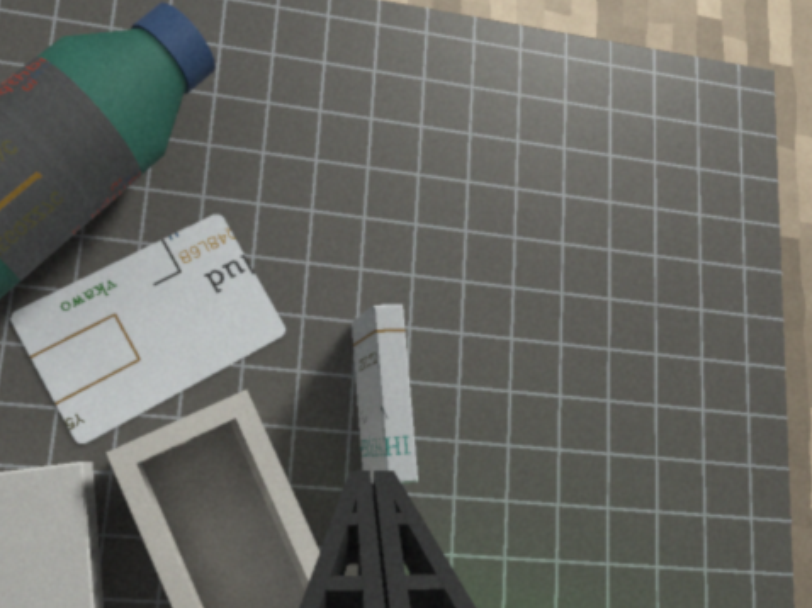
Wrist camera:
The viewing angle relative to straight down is 19 degrees.
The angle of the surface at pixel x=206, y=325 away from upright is 90 degrees.
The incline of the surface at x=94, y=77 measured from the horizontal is 1 degree.
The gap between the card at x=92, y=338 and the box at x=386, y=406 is 2.6 cm.
